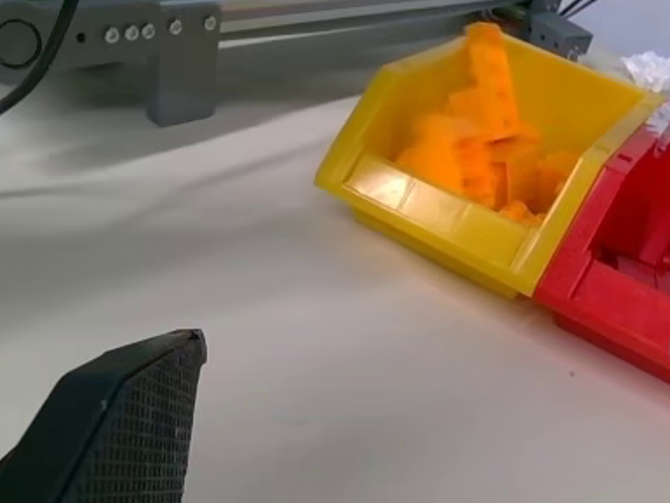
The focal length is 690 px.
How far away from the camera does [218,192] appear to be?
1.130ft

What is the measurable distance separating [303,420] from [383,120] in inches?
6.20

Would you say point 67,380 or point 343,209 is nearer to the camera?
point 67,380

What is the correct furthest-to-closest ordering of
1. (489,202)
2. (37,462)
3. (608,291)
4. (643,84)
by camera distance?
(643,84), (489,202), (608,291), (37,462)

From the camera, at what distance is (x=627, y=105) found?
0.380m

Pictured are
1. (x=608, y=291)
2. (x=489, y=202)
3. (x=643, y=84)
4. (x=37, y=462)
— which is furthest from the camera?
(x=643, y=84)

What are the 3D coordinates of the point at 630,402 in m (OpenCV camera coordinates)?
(0.122, 0.062, 0.274)

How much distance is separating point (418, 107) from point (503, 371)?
0.482ft

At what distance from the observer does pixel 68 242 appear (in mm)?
291

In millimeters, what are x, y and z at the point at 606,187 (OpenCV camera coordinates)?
(111, -26, 280)

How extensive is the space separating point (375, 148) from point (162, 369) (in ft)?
0.842

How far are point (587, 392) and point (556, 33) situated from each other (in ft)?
1.511

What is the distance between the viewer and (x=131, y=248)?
0.296m

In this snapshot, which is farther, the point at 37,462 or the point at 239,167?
the point at 239,167

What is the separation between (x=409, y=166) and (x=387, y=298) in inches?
3.34

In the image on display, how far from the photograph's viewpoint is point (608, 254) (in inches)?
12.49

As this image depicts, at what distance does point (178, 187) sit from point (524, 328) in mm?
176

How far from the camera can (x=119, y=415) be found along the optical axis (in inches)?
2.88

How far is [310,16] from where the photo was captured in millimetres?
442

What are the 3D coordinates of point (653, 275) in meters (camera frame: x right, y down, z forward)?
(0.145, 0.011, 0.307)

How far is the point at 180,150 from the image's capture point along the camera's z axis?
0.371m

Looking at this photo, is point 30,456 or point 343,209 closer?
point 30,456

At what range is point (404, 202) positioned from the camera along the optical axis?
1.008 ft
